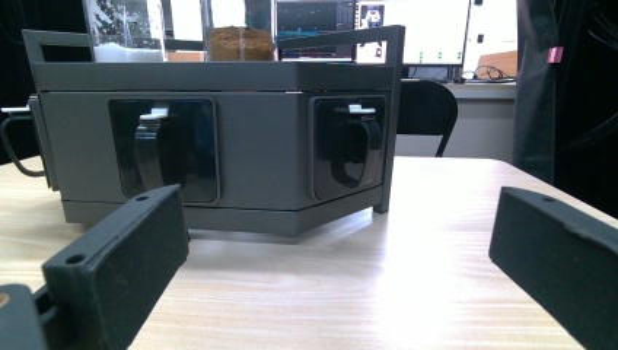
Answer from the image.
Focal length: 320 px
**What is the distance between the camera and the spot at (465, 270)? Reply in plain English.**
Roughly 20.2 centimeters.

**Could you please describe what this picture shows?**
A dark, boxy appliance with handled front panels and clear containers on top sits on a light wooden table, with gripper jaws in the foreground and screens in the background.

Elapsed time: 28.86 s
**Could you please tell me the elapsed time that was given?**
28.86 s

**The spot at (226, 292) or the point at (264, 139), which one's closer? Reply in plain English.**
That would be the spot at (226, 292).

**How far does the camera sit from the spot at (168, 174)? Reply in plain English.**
20.7 centimeters from the camera.

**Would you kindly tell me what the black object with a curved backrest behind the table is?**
It is a chair.

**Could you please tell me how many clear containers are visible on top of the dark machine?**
Two containers.

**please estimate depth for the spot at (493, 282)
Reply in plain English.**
Depth: 19.0 centimeters.

